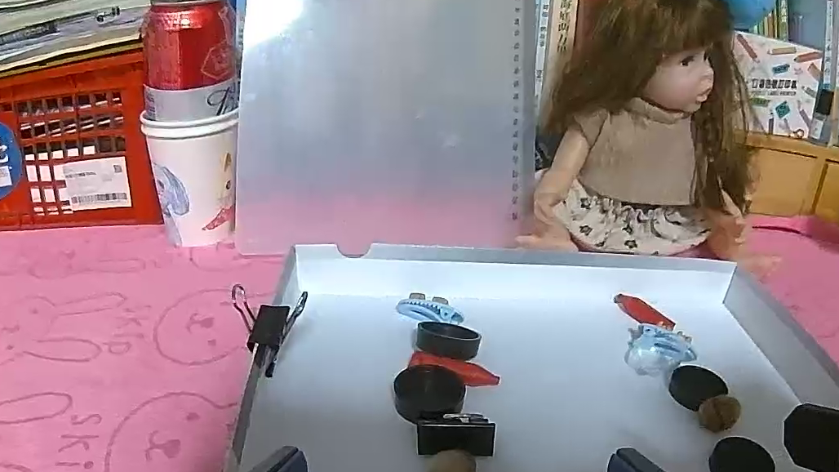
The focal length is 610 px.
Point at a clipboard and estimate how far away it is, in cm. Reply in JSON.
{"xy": [383, 57], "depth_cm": 42.3}
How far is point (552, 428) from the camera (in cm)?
28.8
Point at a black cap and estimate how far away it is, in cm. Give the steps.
Location: (430, 392)
Opposite edges: (392, 394), (464, 394)
Size in the image = 464 - 392 = 72 px
Real size ≈ 3.4 cm
Distance = focal length * real size / size in the image = 610 * 3.4 / 72 = 28.8 cm
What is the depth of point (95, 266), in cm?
38.9
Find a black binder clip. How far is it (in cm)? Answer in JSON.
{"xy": [457, 437], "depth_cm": 26.1}
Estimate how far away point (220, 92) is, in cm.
37.7
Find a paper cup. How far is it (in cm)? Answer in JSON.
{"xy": [192, 132], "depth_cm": 37.5}
